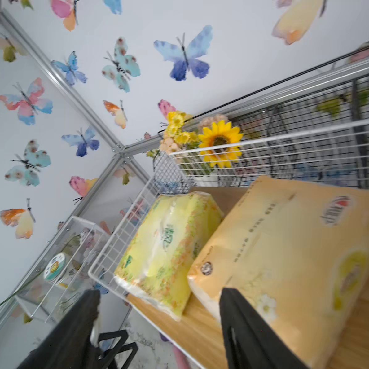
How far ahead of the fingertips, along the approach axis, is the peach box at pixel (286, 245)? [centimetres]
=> Approx. 5.3cm.
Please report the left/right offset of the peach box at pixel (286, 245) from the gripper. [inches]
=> 3.6in to the right.
